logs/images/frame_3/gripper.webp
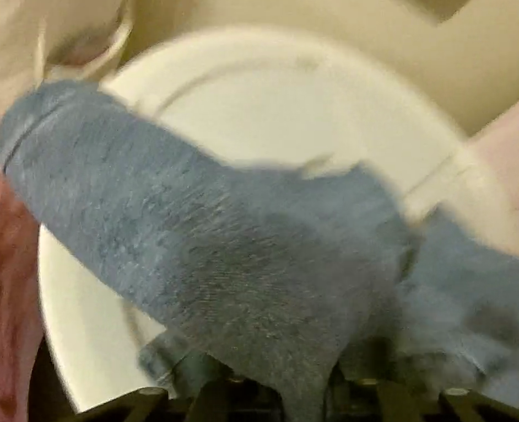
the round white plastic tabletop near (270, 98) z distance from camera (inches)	12.5
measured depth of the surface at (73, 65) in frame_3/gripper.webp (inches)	11.9
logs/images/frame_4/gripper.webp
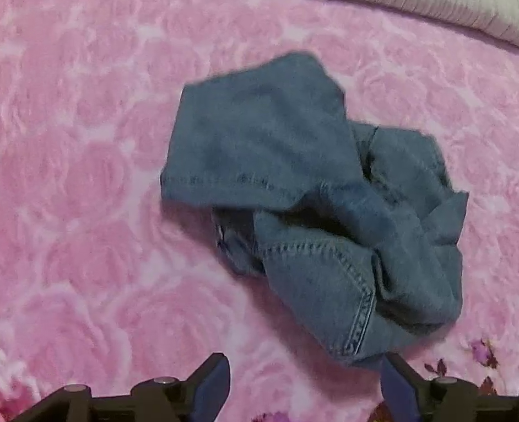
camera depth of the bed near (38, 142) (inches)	21.2
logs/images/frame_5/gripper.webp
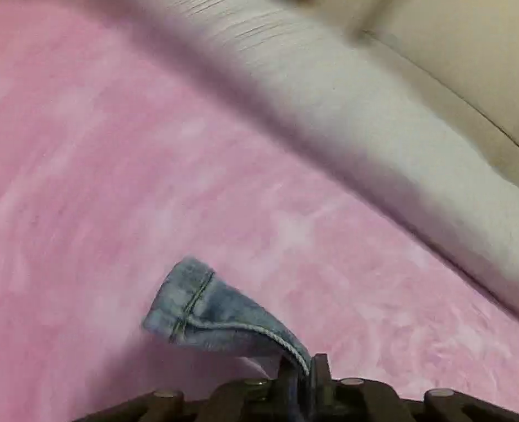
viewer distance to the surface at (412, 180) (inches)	23.7
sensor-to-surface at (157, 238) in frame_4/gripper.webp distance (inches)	18.6
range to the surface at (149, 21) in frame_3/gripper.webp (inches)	15.2
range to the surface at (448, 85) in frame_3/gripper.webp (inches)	15.4
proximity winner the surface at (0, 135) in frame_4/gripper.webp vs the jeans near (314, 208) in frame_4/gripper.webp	jeans near (314, 208) in frame_4/gripper.webp
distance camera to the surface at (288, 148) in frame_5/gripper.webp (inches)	24.7
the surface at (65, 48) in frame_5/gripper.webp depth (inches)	20.9
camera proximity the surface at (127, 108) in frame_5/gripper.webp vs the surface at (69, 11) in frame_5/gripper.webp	surface at (127, 108) in frame_5/gripper.webp
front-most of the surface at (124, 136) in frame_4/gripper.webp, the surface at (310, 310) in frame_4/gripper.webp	surface at (310, 310) in frame_4/gripper.webp
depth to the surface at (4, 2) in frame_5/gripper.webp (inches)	22.0
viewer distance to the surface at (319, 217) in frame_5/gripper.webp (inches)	20.0
